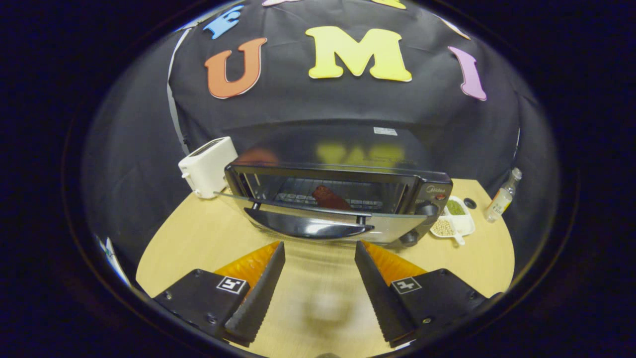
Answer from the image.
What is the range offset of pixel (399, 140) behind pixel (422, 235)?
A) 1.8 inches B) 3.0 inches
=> A)
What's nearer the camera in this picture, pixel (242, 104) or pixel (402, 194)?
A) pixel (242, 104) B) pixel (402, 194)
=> B)
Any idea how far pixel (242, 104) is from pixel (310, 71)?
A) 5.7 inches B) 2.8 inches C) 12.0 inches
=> C)
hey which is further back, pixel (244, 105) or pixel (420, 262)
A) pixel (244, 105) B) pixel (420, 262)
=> A)
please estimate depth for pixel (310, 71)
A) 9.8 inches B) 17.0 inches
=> B)
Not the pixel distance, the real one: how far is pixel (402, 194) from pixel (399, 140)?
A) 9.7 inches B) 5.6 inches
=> B)
